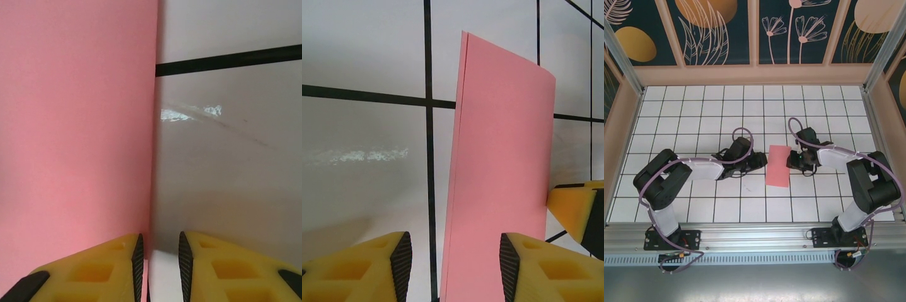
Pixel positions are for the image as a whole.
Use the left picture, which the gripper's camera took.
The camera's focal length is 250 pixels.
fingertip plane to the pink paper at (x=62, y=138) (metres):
0.026
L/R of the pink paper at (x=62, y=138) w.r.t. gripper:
left
